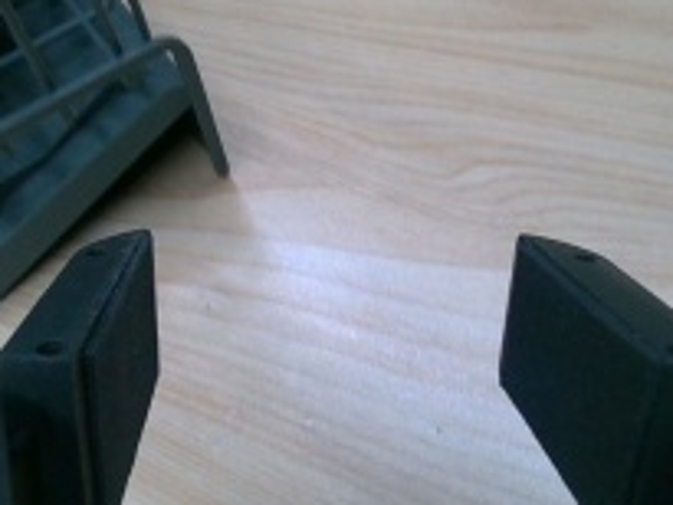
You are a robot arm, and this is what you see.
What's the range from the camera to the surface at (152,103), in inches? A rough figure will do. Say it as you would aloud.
eight inches
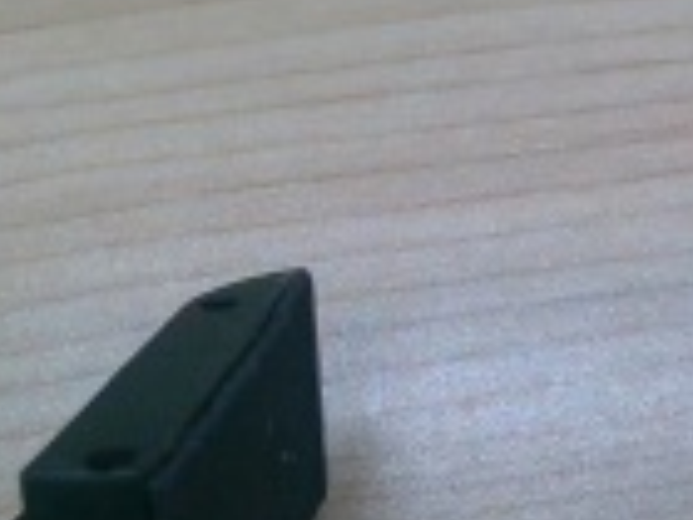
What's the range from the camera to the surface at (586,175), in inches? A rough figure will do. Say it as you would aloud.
five inches
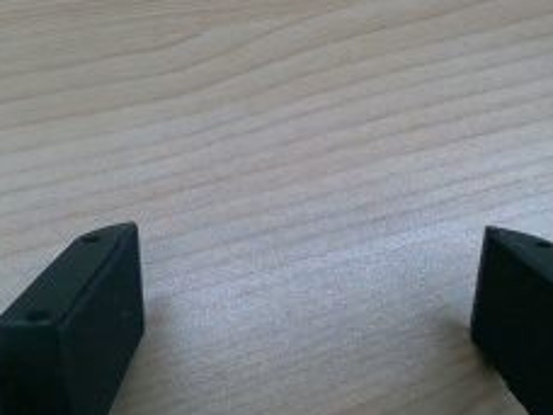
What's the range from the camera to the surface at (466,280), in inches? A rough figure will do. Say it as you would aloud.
five inches
